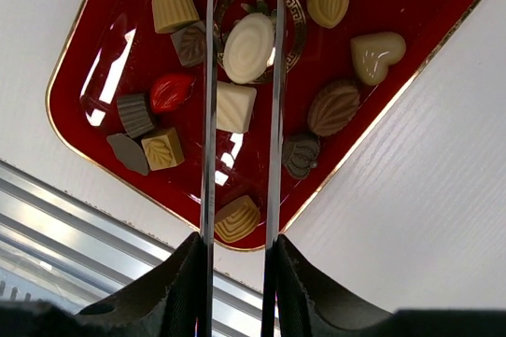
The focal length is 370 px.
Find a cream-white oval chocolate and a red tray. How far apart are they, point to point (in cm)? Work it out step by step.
Cream-white oval chocolate: at (250, 41), depth ≈ 19.7 cm
Red tray: at (114, 57), depth ≈ 21.9 cm
Offset across the image ≈ 8.2 cm
Depth offset = 21.9 − 19.7 = 2.2 cm
Total distance = √(offset across the image² + depth offset²) = √(8.2² + 2.2²) = 8.5 cm
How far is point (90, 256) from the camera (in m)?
0.28
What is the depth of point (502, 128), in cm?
21.2
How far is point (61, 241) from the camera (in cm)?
28.2
